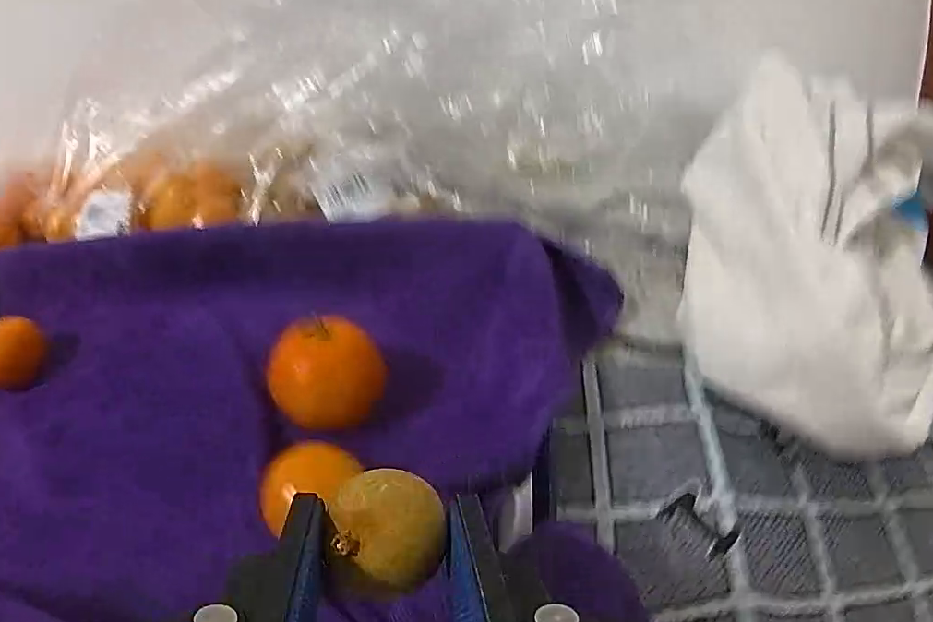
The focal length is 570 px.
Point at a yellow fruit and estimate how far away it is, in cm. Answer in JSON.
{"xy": [386, 515], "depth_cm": 10.6}
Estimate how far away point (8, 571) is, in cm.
17.4
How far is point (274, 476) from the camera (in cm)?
16.9
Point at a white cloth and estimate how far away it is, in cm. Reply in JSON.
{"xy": [812, 319], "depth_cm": 15.3}
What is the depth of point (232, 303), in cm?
27.4
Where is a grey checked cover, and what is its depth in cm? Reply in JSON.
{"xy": [853, 574], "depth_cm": 13.7}
